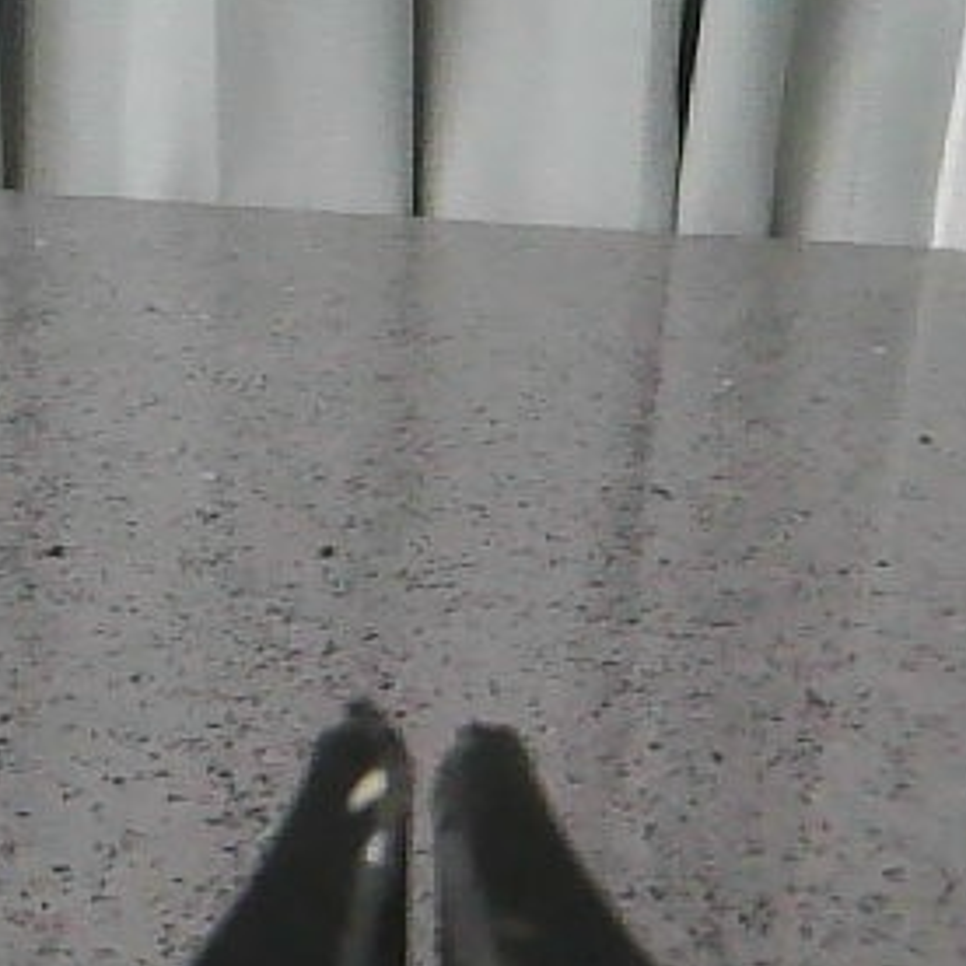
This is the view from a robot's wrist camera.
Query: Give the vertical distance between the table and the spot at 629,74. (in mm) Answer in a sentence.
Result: The spot at 629,74 is 59 mm above the table.
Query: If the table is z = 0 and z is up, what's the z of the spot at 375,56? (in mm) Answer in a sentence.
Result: The spot at 375,56 is 59 mm above the table.
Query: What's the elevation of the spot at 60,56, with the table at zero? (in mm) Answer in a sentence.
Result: Measured up from the table, the spot at 60,56 is at 49 mm.
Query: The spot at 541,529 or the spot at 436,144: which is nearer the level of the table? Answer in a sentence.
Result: Of the spot at 541,529 and the spot at 436,144, the spot at 541,529 is lower.
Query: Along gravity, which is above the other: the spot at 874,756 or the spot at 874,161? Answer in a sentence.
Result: Of the spot at 874,756 and the spot at 874,161, the spot at 874,161 is higher.
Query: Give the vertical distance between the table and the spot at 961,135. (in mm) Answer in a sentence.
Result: Relative to the table, the height of the spot at 961,135 is 43 mm.
